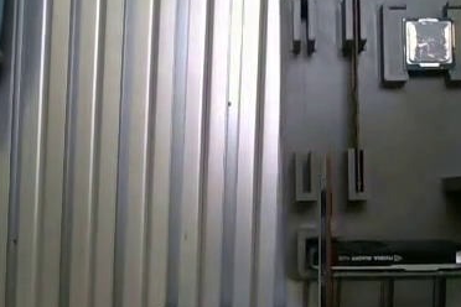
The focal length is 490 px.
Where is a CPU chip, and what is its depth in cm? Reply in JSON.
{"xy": [430, 41], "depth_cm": 34.1}
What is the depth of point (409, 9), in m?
0.349
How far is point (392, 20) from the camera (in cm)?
34.5
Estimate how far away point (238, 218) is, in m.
0.358
